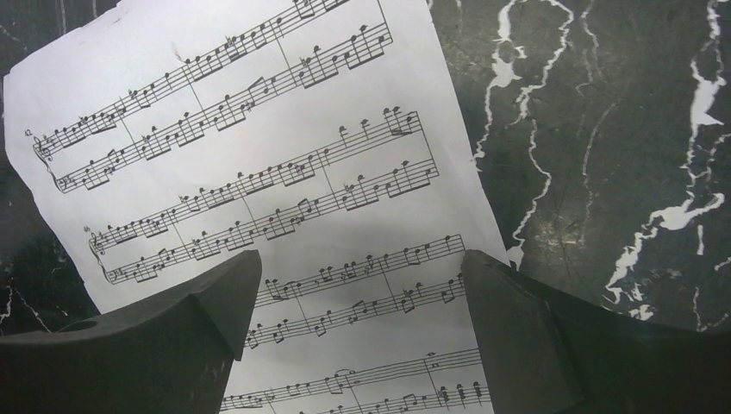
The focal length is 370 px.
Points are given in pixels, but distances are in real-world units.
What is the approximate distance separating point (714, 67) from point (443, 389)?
15.8 centimetres

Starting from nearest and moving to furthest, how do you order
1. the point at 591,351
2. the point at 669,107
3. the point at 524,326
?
the point at 591,351, the point at 524,326, the point at 669,107

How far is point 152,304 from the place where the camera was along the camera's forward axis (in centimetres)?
9.0

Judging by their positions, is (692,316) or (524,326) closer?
(524,326)

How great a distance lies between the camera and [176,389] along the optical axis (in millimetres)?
83

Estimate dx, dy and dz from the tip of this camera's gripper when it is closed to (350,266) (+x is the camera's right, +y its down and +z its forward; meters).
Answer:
(-0.005, 0.006, 0.016)

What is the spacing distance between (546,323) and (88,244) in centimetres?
21.6

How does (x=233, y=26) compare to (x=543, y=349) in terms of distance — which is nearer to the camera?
(x=543, y=349)

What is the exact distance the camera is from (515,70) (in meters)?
0.132

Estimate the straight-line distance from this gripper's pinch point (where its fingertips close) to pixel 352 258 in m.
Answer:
0.015

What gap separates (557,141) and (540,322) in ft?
0.253

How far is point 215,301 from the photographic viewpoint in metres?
0.105

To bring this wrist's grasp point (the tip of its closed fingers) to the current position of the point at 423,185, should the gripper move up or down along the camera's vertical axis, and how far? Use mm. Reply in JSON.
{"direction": "up", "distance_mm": 29}

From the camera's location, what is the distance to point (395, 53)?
138 mm

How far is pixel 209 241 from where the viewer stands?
0.579 ft

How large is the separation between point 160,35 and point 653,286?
222 millimetres

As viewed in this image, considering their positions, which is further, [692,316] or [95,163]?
[95,163]

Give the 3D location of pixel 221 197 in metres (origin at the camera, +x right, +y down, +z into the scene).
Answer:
(-0.065, -0.006, 0.169)

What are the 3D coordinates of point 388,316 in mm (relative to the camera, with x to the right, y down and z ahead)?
(10, 47, 167)

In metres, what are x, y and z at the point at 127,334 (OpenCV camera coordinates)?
(-0.044, 0.023, 0.069)

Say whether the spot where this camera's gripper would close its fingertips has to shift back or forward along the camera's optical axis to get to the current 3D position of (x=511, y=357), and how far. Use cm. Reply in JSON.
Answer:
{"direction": "back", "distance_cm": 4.8}

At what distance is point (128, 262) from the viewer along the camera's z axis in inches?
7.51

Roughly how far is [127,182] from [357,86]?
0.398ft

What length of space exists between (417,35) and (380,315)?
11.6 centimetres

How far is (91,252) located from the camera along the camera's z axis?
19.4 cm

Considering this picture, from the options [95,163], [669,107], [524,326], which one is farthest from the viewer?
[95,163]

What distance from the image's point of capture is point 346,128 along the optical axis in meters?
0.149
